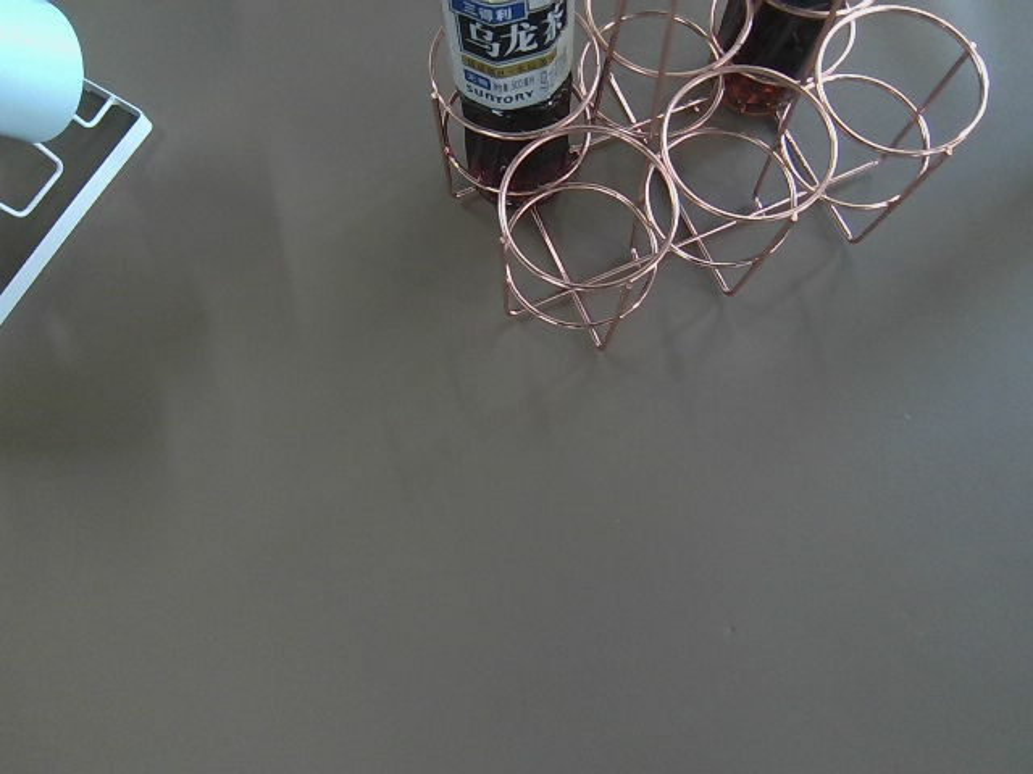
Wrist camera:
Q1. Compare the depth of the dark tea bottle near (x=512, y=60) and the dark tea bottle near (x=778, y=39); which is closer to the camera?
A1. The dark tea bottle near (x=512, y=60)

